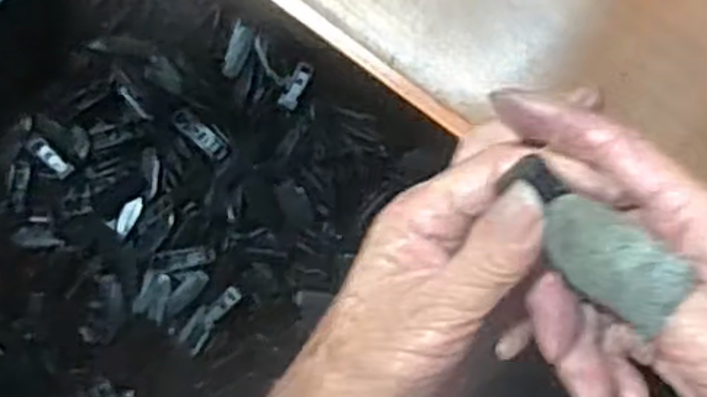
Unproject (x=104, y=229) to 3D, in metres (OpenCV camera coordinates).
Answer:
(-0.235, 0.030, 0.865)

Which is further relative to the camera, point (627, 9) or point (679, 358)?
point (627, 9)

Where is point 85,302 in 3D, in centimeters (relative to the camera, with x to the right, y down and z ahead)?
(-25.7, 10.0, 88.1)

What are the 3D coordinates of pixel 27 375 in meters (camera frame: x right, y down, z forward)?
(-0.317, 0.173, 0.897)

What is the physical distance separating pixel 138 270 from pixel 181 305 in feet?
0.173

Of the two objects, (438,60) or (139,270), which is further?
(139,270)

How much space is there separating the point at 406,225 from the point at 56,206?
64.2cm

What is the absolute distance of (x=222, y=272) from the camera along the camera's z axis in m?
0.846

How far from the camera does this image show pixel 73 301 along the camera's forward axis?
88.6 cm

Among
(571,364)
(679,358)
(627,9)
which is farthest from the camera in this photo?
(627,9)

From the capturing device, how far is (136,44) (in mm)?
846

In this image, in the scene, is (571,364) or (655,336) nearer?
(655,336)

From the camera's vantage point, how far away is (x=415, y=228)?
0.975 ft

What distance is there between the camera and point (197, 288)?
2.774 ft

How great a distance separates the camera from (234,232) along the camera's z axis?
84.0cm

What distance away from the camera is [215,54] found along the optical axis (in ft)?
2.712

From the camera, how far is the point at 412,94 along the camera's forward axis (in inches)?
15.58

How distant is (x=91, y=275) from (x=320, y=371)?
24.68 inches

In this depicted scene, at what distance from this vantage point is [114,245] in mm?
860

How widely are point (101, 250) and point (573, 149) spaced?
0.667 m

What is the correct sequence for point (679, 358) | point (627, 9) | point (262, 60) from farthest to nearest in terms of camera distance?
1. point (262, 60)
2. point (627, 9)
3. point (679, 358)

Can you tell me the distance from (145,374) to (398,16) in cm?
61.0

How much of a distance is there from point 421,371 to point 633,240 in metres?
0.077
